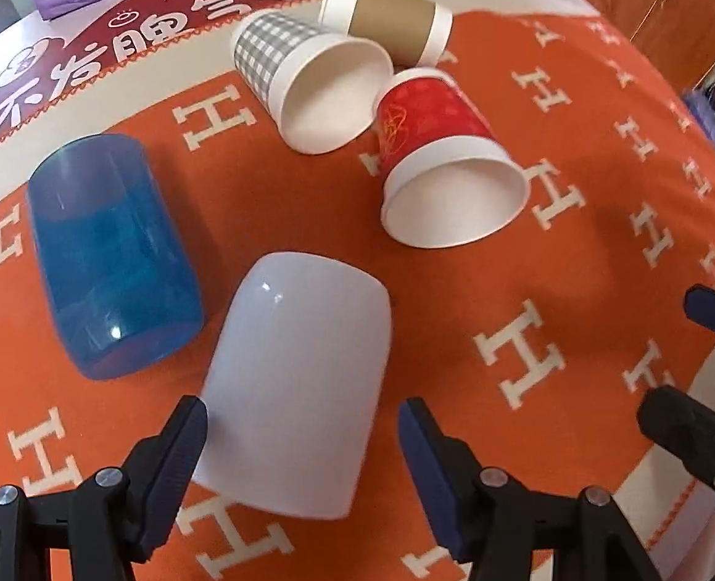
Would you say pixel 4,389 is behind pixel 137,52, depth-wise, from the camera's view? True or false?
False
Would you say pixel 580,499 is behind pixel 424,140, depth-wise, from the camera's view? True or false?
False
Would you say pixel 549,240 is behind pixel 531,105, depth-wise, from the camera's view? True or false?
False
Please tell me the depth of pixel 590,351 as seen from the camera. Measure in cm.
20.3 cm
